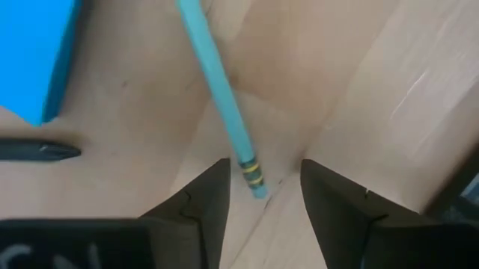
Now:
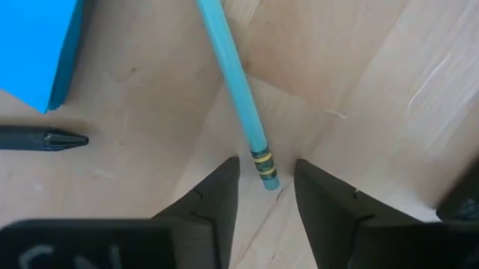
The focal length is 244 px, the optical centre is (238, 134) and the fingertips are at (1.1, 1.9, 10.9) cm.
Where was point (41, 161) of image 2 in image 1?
[38, 170]
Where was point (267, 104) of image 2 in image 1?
[254, 117]
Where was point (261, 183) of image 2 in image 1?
[250, 191]
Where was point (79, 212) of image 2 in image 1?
[73, 216]
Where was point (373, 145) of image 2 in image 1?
[355, 155]
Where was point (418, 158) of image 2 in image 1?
[400, 168]
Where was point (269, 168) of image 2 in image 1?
[256, 178]
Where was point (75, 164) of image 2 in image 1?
[71, 172]
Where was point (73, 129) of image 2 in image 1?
[67, 141]
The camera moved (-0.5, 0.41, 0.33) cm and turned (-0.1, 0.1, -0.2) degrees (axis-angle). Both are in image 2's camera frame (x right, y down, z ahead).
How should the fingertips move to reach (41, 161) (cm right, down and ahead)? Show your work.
Same point in image 1: (38, 170)
Lens distortion: small
Without the rotation = (38, 170) rotated by (0.1, -0.1, 0.2) degrees = (37, 169)
Disparity in y = 169 - 161 = 8 px, too small to triangulate
Estimated depth ≈ 10.3 cm
Right of the camera = (x - centre x) * depth / focal length = (41 - 238) * 10.3 / 244 = -8.3 cm
Down from the camera = (y - centre y) * depth / focal length = (161 - 134) * 10.3 / 244 = 1.1 cm
Offset = (right, down, depth) - fingertips = (-8.3, 1.1, 10.3) - (1.1, 1.9, 10.9) = (-9.4, -0.8, -0.6) cm
If I closed now, would that point be between the fingertips? no
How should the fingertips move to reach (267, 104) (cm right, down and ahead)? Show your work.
Same point in image 1: (254, 117)
Lens distortion: small
Without the rotation = (254, 117) rotated by (0.1, -0.1, 0.2) degrees = (254, 117)
Disparity in x = 254 - 267 = -13 px
Pixels from centre = 254 - 238 = 16 px
Depth = (focal length * move right - pixels from centre * move ahead) / disparity = (244 * (-0.5) - 16 * 0.33) / (-13) = (-122 - 5.28) / (-13) = -127.28 / (-13) = 9.8 cm
Right of the camera = (x - centre x) * depth / focal length = (267 - 238) * 9.8 / 244 = 1.2 cm
Down from the camera = (y - centre y) * depth / focal length = (104 - 134) * 9.8 / 244 = -1.2 cm
Offset = (right, down, depth) - fingertips = (1.2, -1.2, 9.8) - (1.1, 1.9, 10.9) = (0.1, -3.1, -1.1) cm
If I closed now, would that point be between the fingertips? no
